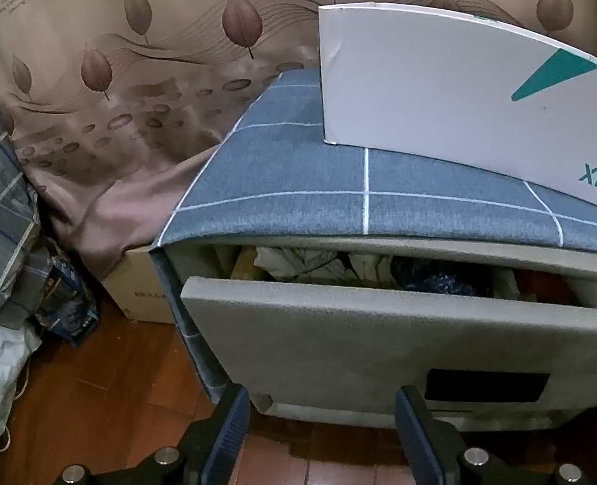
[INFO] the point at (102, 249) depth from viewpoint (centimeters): 56
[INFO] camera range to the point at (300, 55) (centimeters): 47
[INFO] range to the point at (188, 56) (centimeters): 44
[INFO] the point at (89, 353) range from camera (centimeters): 67
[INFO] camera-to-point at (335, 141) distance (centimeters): 26
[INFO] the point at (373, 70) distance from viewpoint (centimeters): 21
